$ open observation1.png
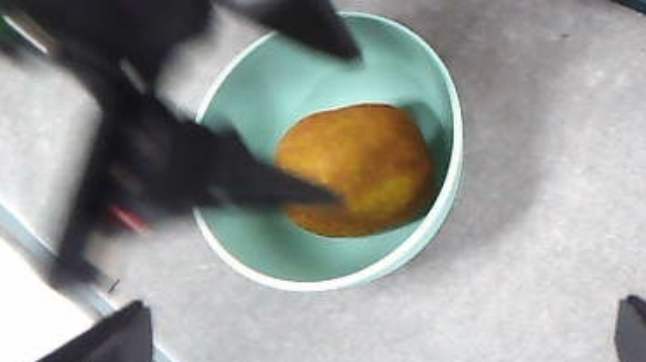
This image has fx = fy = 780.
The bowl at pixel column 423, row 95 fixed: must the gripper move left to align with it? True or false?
False

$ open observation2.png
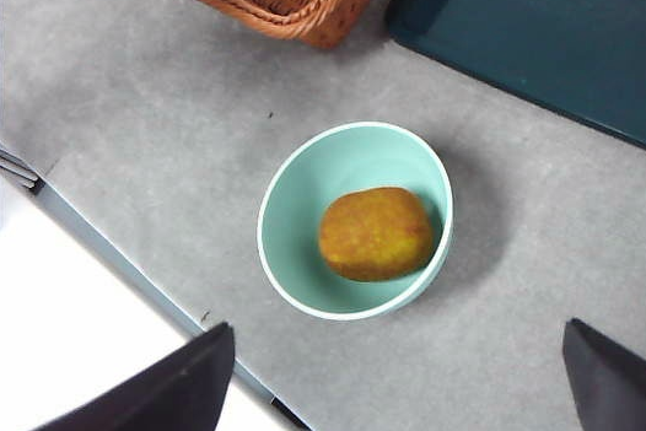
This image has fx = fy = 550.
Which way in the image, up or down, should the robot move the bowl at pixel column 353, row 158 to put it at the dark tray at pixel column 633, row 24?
Up

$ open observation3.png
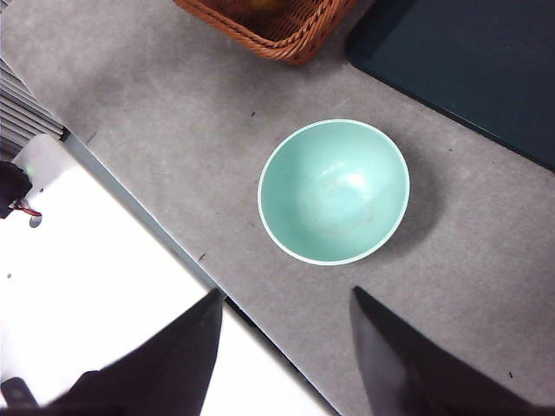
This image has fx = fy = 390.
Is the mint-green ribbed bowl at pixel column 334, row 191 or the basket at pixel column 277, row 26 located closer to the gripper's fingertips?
The mint-green ribbed bowl

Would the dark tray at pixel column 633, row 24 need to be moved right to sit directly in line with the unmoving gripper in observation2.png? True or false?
False

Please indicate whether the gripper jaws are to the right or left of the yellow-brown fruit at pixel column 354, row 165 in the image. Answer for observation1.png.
Right

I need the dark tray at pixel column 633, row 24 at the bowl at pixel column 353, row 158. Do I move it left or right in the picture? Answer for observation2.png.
Left

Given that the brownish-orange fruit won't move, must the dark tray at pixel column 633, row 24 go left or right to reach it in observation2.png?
Left

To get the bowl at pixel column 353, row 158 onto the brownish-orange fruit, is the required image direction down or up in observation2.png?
Down

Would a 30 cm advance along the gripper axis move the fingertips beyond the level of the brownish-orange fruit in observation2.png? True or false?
True

